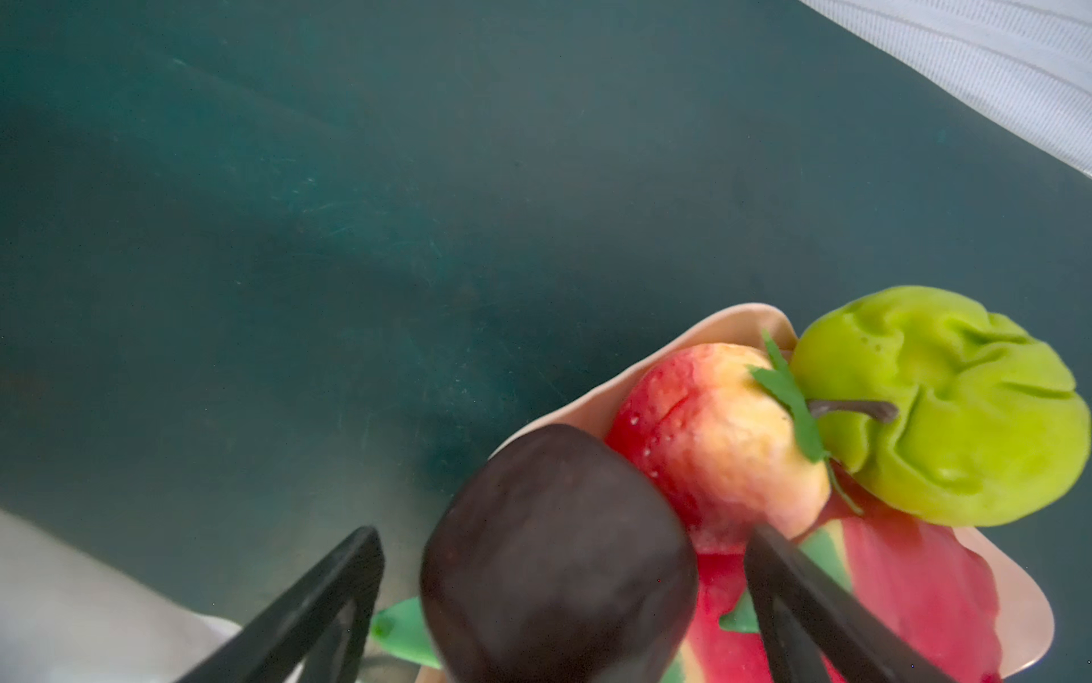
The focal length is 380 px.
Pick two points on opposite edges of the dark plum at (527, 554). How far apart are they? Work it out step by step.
True size ≈ 5.8 cm
Edge pixels: (424, 554), (693, 554)
Apparent size = 693 - 424 = 269 px
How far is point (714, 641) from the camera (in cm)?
10.5
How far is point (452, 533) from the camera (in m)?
0.083
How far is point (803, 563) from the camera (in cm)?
7.9
